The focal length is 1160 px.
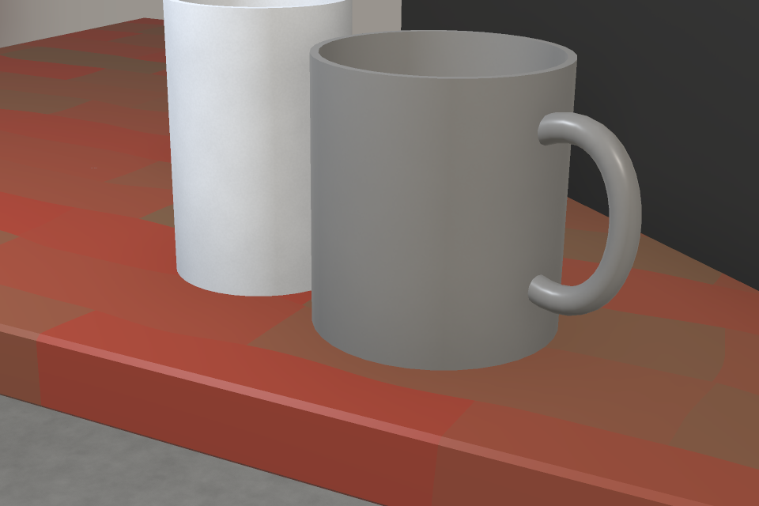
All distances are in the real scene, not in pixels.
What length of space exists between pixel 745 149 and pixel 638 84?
0.235ft

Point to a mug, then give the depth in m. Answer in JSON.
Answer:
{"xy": [244, 138], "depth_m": 0.427}

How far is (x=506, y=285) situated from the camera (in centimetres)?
38.5

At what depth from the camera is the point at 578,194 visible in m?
0.567

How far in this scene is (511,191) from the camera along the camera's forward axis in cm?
37.3

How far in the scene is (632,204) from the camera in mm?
357

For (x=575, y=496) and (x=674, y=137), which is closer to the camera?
(x=575, y=496)

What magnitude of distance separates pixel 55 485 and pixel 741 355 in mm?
1866

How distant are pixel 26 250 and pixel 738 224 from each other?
29.7 cm

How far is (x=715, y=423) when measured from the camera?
0.357 m

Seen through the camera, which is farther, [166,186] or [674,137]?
[166,186]

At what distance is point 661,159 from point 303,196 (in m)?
0.167

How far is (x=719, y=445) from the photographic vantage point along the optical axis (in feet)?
1.129

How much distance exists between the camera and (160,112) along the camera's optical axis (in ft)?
2.412

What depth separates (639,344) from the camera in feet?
1.350

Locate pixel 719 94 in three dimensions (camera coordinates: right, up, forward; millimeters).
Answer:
(137, 64, 466)

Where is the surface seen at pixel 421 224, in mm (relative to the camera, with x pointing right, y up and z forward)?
(13, 9, 372)

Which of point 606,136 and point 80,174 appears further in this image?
point 80,174
